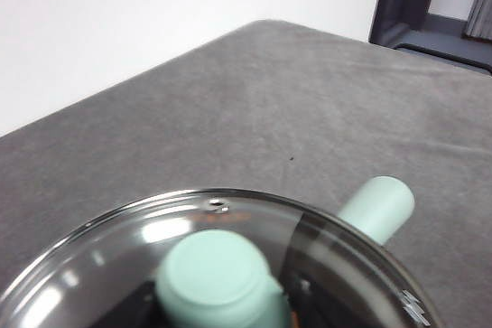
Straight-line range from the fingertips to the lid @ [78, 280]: 7.6 cm.
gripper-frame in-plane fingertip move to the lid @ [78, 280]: Left: 6.2 cm, then down: 2.3 cm.
